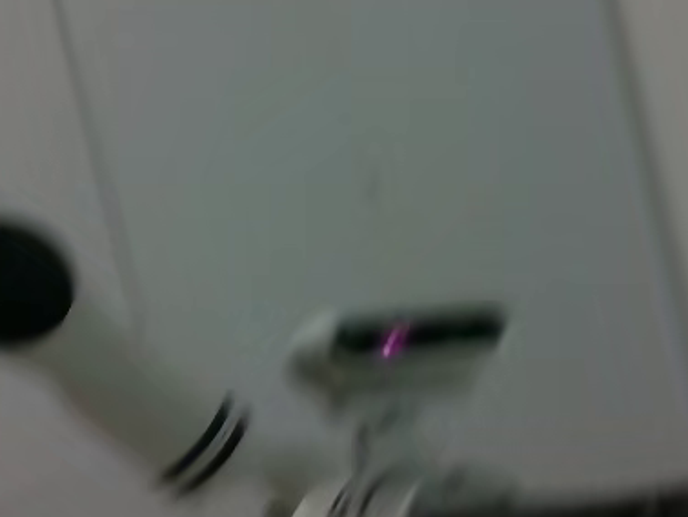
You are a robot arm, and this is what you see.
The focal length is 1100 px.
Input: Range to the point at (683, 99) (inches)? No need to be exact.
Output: 53 inches
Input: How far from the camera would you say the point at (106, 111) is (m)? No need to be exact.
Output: 1.51 meters
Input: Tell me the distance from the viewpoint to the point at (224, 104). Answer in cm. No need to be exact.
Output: 149 centimeters
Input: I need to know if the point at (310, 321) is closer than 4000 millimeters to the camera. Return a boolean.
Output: true
